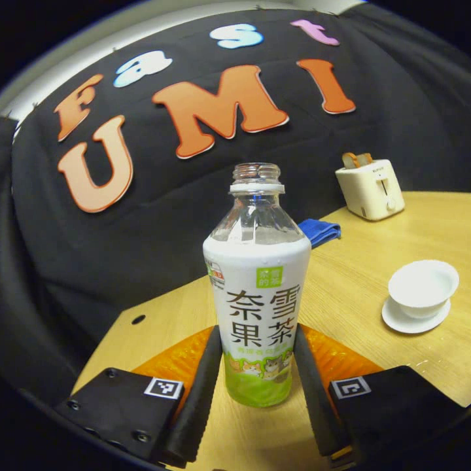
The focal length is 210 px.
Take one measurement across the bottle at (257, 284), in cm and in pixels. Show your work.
Real size ≈ 4.8 cm
Endpoints: (209, 277), (302, 291)
Size in pixels = √((302 - 209)² + (291 - 277)²) = 94 px
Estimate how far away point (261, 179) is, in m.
0.101
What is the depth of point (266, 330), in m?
0.102
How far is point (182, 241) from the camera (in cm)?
61.2
